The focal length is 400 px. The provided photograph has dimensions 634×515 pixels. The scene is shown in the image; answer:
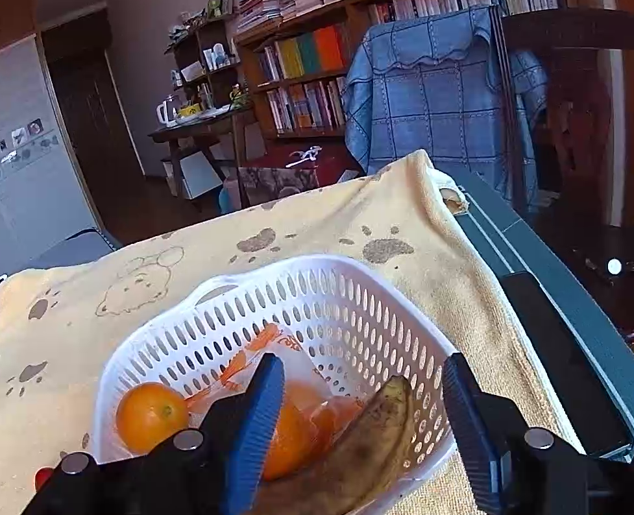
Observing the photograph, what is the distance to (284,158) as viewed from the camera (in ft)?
5.271

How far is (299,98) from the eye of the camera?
5.878 ft

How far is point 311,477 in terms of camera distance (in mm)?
141

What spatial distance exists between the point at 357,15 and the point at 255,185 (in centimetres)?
82.8

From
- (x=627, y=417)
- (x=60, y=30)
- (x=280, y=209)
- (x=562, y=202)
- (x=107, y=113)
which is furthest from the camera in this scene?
(x=107, y=113)

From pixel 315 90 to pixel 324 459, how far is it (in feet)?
5.767

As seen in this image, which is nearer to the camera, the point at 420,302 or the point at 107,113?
the point at 420,302

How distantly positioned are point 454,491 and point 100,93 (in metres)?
5.902

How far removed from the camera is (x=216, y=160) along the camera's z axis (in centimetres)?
309.2

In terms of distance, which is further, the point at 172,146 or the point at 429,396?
the point at 172,146

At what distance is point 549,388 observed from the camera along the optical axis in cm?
17.9

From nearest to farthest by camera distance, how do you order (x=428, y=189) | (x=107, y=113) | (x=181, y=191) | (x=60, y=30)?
(x=428, y=189)
(x=181, y=191)
(x=60, y=30)
(x=107, y=113)

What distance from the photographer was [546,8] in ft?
2.634

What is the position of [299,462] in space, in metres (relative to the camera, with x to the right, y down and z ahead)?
(-0.009, 0.085, 0.151)

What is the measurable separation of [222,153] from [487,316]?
120.52 inches

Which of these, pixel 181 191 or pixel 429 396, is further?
pixel 181 191

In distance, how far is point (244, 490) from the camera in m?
0.074

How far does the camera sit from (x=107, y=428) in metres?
0.168

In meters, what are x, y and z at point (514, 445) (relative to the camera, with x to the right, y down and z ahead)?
(0.041, 0.040, 0.070)

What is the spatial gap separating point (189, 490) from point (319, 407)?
0.122 meters

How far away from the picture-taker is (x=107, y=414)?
0.176 metres

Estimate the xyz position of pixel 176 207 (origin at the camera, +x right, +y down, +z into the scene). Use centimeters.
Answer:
(-123.6, -43.1, 333.2)

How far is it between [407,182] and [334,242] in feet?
0.384
